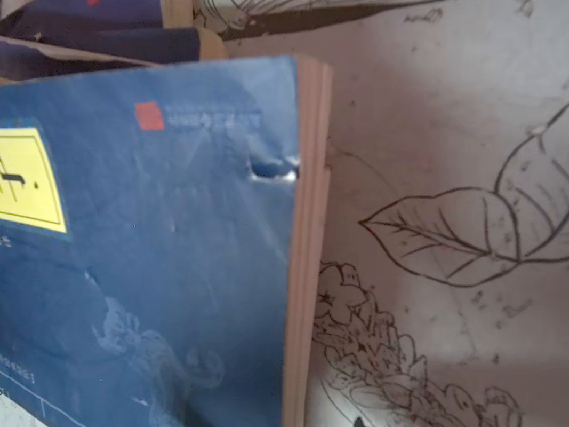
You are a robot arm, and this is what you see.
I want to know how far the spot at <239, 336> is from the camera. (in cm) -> 7.7cm.
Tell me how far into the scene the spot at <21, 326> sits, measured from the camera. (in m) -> 0.129m.
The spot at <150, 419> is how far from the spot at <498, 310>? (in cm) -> 10.5cm.
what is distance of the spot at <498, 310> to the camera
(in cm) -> 10.5cm.
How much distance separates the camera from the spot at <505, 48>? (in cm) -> 10.8cm.
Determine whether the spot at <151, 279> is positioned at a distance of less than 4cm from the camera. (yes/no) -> No.
